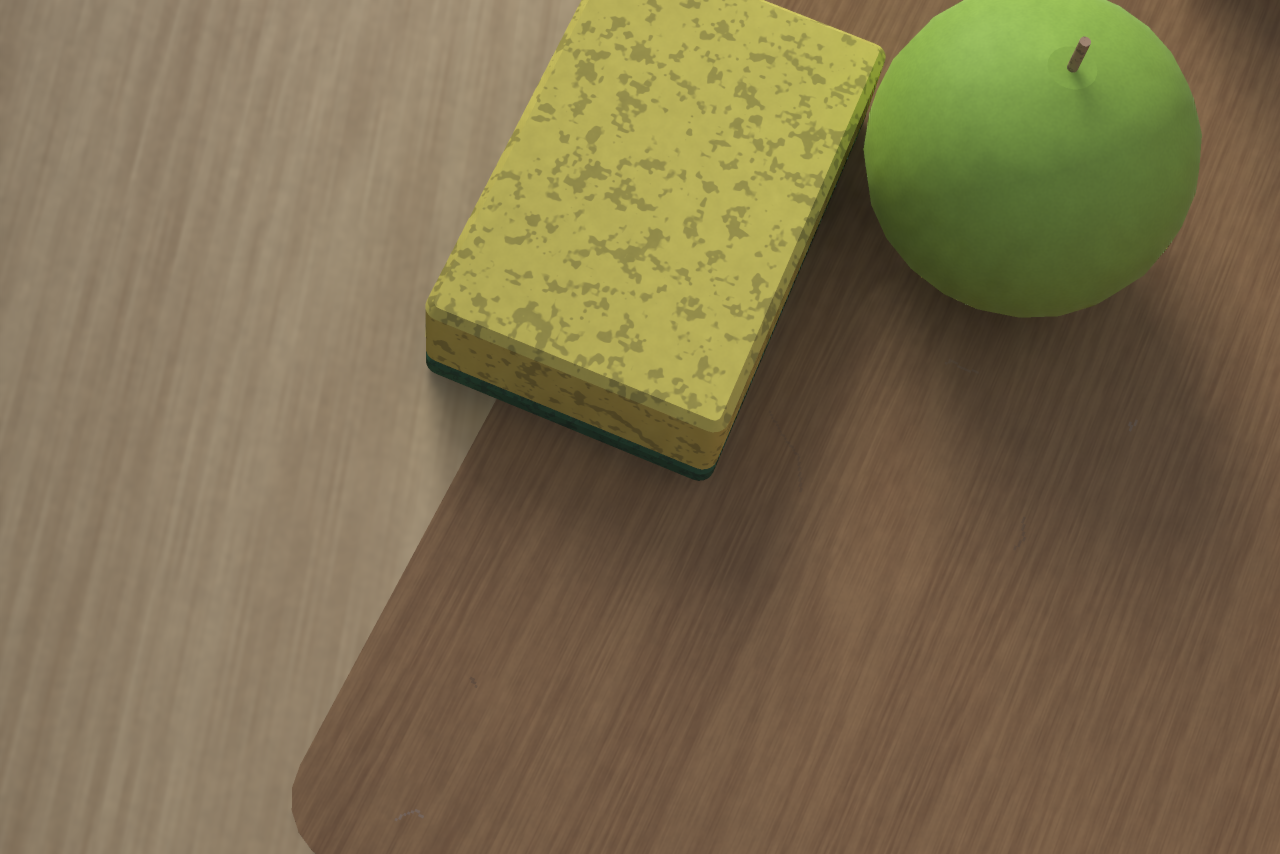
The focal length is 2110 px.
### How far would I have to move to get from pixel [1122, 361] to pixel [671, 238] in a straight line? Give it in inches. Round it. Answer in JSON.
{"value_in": 5}

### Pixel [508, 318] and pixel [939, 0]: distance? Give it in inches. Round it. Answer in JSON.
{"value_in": 6}

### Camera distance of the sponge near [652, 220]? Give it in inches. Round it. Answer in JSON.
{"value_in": 19}

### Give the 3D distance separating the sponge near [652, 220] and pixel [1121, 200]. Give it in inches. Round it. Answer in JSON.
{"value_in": 4}

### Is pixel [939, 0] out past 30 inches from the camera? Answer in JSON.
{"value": false}

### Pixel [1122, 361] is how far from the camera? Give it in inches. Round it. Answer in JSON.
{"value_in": 20}

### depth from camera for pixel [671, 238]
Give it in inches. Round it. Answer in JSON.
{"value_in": 19}

